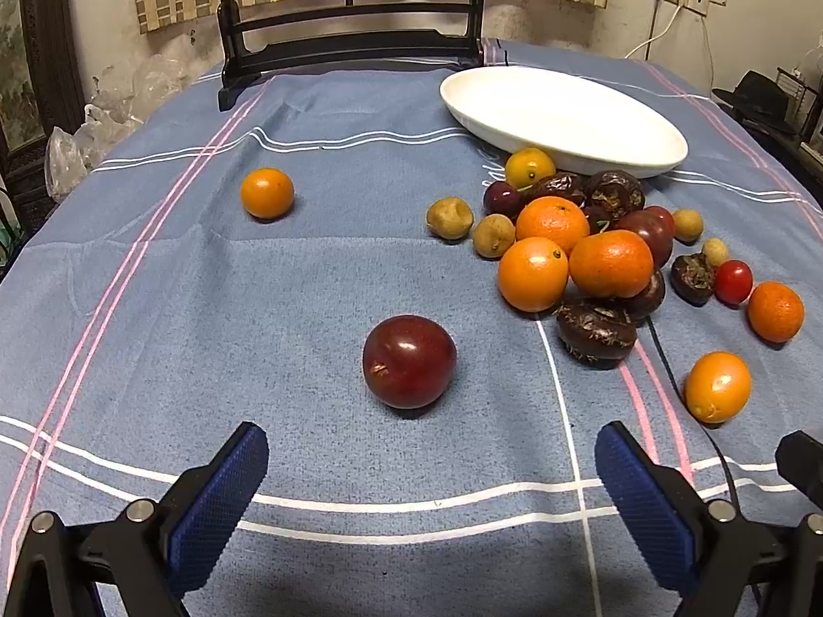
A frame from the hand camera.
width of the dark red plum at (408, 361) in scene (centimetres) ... 3.9
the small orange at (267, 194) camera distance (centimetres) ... 24.7
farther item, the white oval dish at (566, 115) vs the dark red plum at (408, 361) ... white oval dish
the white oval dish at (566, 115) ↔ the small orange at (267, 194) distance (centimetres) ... 33.7
